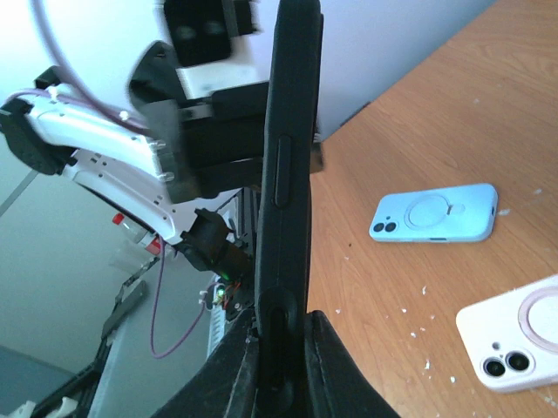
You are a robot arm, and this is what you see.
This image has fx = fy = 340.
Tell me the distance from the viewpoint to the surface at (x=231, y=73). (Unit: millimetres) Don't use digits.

Two hundred twenty-two millimetres

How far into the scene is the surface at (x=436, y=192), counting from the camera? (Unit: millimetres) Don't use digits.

Four hundred thirty-four millimetres

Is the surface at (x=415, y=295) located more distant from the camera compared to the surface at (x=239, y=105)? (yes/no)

Yes

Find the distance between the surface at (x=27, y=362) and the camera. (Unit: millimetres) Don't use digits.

One thousand three hundred twenty-two millimetres

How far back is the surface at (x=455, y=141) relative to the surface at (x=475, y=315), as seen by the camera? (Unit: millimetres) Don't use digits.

One hundred sixty-nine millimetres

